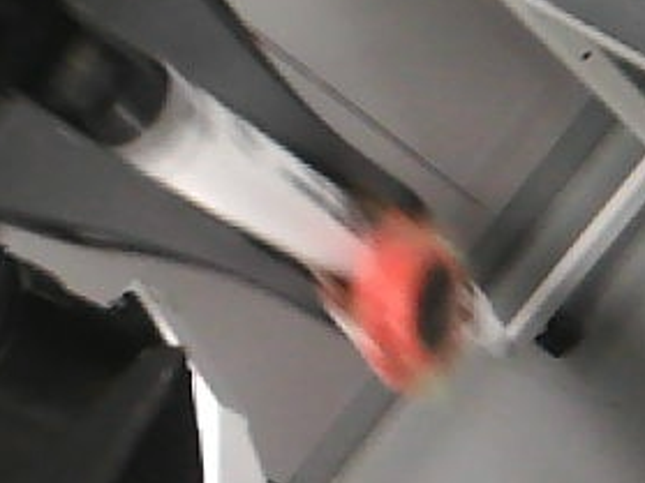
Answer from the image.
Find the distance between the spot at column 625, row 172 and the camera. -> 1329 mm
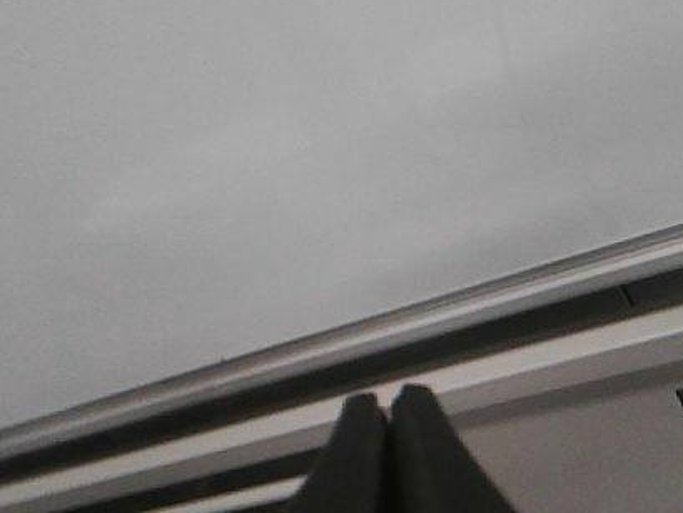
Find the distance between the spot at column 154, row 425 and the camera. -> 430 mm
